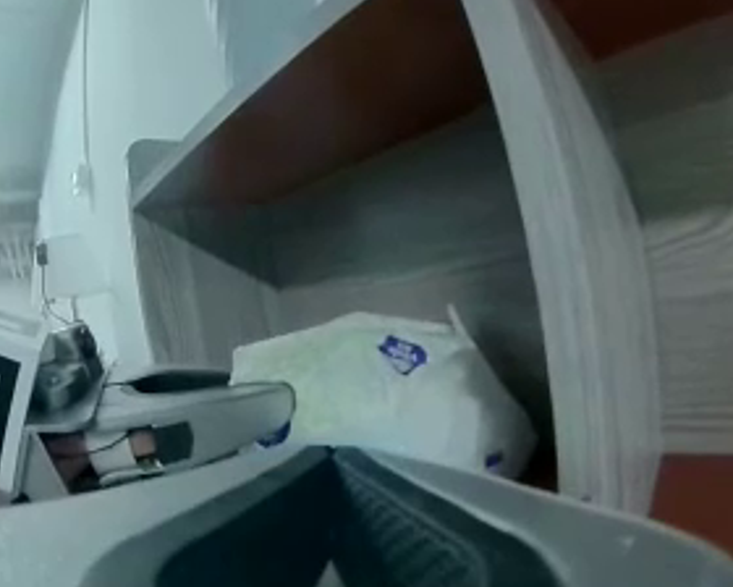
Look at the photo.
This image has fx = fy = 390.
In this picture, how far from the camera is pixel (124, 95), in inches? 28.4 in
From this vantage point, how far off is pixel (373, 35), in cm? 12.1 cm
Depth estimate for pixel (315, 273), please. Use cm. 33.9 cm
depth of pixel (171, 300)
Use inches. 12.1 in
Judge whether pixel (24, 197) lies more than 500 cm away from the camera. No
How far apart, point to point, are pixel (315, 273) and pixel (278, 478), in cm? 25.5 cm
